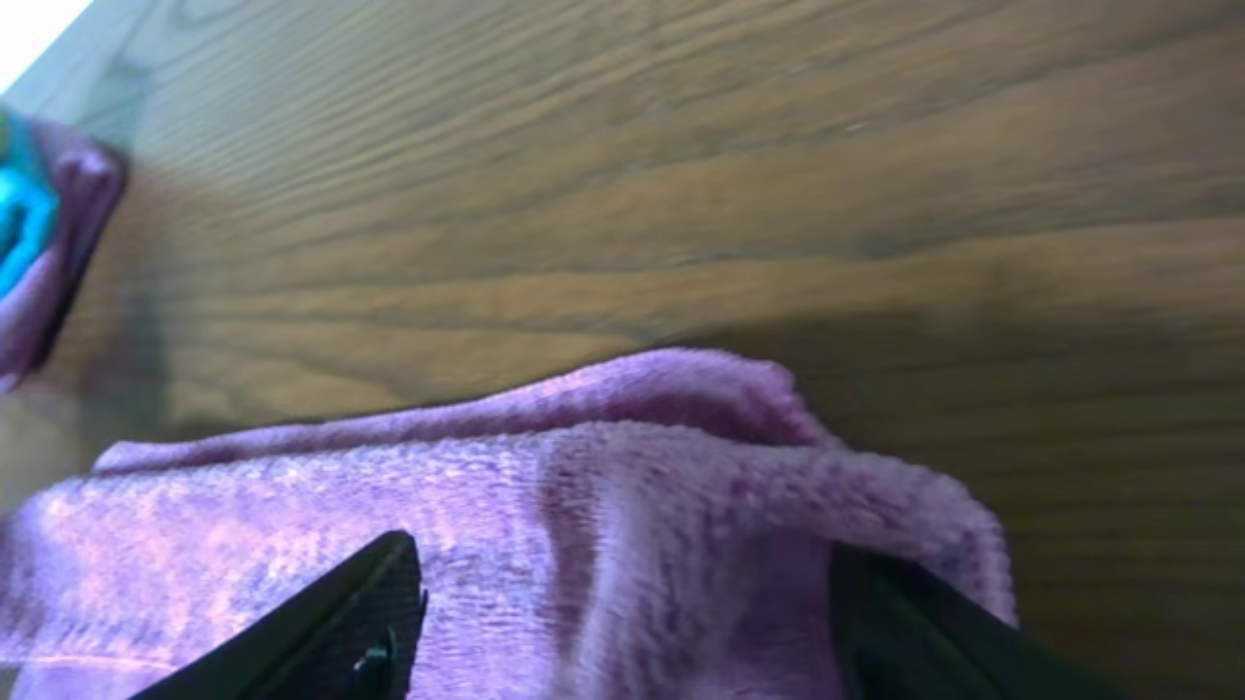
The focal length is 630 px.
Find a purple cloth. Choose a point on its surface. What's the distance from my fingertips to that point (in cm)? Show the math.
Where the fingertips would meet: at (615, 578), depth ≈ 9.5 cm
Purple cloth: at (84, 168), depth ≈ 34.0 cm
Ahead = object depth - fingertip depth = 34.0 - 9.5 = 24.5 cm
Right of the fingertips ≈ -28.9 cm
Down from the fingertips ≈ -13.2 cm
Distance = sqrt(ahead^2 + right^2 + down^2) = sqrt(24.5^2 + (-28.9)^2 + (-13.2)^2) = 40.1 cm
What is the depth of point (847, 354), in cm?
11.2
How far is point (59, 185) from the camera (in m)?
0.333
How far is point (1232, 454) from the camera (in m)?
0.082
